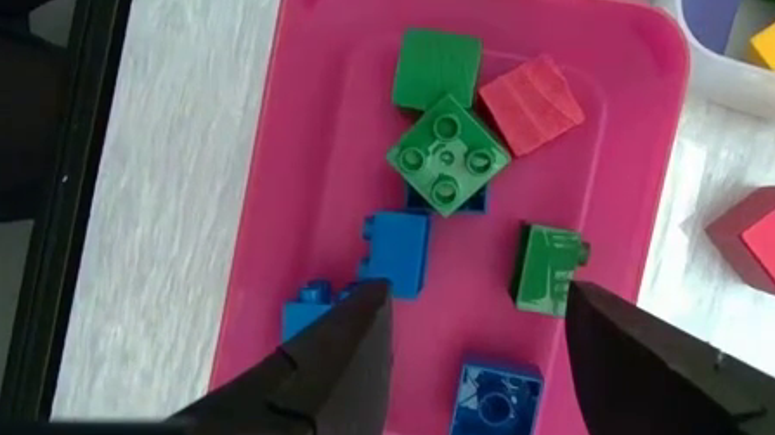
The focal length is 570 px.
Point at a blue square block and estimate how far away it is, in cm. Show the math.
Pixel: (500, 387)
Edges: (456, 398), (536, 414)
Span in the image = sqrt((536 - 456)^2 + (414 - 398)^2) = 82 px
Physical span: about 3.3 cm
Depth = focal length * physical span / span in the image = 570 * 3.3 / 82 = 22.9 cm
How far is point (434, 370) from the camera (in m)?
0.249
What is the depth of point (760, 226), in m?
0.208
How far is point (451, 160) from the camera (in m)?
0.197
